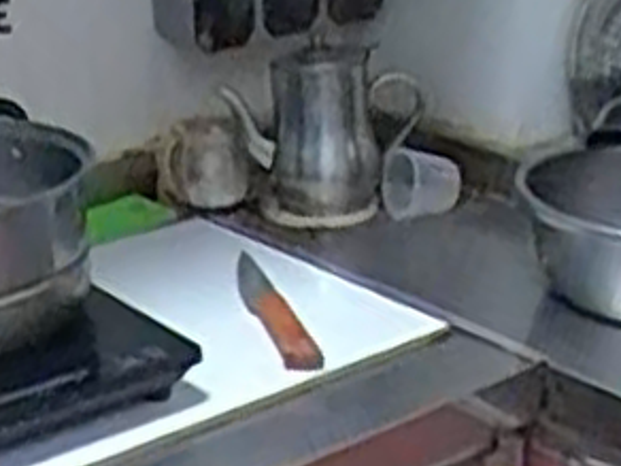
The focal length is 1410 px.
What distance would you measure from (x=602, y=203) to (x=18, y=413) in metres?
0.686

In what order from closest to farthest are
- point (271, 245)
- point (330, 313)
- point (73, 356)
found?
point (73, 356)
point (330, 313)
point (271, 245)

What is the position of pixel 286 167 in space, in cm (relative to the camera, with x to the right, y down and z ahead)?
(-2.7, -7.2, 154.1)

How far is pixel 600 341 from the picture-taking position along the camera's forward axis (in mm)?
1289

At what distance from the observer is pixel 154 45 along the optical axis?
1.580 meters

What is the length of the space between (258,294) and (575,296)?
284 mm

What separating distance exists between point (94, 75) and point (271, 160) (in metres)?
0.218

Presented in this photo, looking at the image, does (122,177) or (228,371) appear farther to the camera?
(122,177)

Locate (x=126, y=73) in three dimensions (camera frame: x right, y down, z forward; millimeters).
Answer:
(-206, -179, 1568)

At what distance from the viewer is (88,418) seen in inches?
43.24

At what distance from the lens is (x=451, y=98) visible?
1.695 metres

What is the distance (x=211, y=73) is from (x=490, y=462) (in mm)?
557

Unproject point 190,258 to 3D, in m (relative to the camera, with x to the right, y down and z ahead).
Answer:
(-0.121, 0.026, 1.415)

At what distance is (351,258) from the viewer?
147.7cm

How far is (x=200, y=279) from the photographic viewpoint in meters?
1.360

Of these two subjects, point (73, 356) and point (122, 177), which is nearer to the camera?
point (73, 356)

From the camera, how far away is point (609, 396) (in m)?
1.168

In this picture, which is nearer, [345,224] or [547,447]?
[547,447]

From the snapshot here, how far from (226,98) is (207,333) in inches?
16.85

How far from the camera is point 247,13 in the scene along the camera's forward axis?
5.318 ft

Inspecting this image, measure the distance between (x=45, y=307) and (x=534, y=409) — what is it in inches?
16.62

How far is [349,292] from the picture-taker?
4.444 ft

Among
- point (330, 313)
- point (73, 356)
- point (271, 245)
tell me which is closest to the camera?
point (73, 356)
